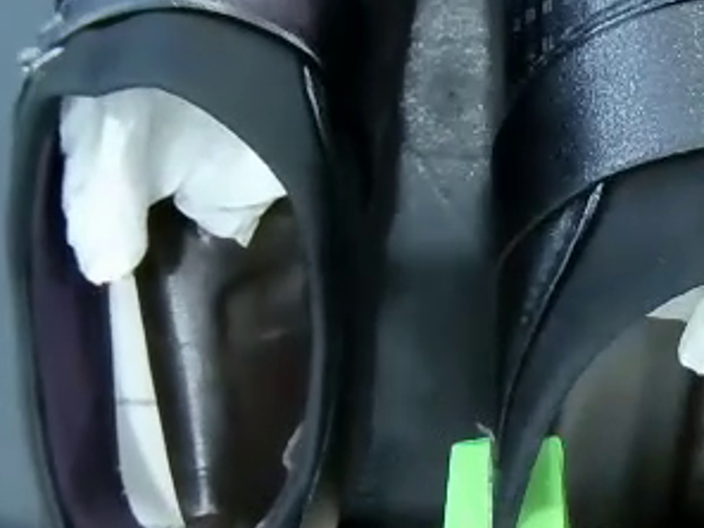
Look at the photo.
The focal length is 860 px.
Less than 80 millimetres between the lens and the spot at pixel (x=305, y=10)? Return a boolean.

false

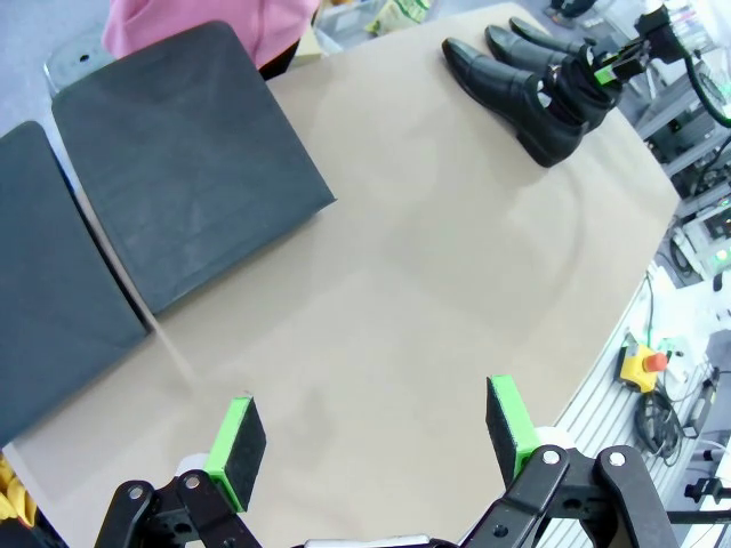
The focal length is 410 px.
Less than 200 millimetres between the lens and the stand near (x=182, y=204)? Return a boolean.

false

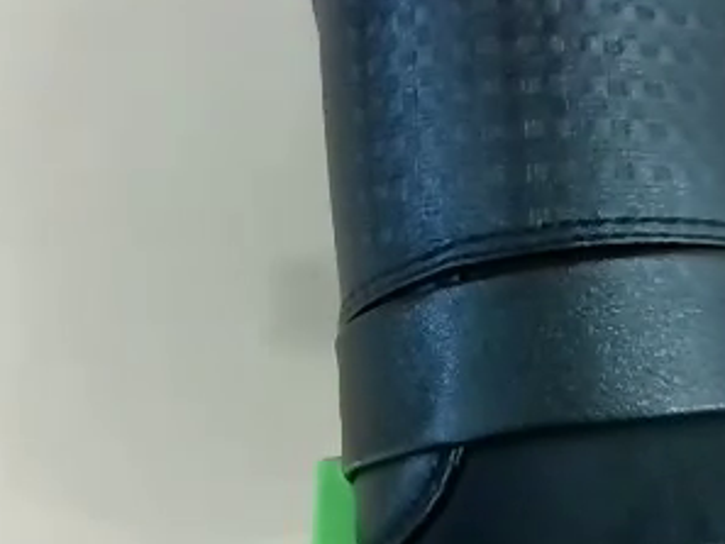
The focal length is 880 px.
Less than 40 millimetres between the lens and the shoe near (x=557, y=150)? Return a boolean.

false

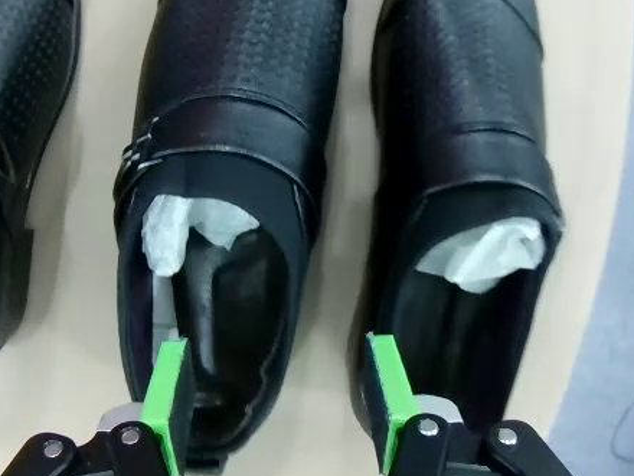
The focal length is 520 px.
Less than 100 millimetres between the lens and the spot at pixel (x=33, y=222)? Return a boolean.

false

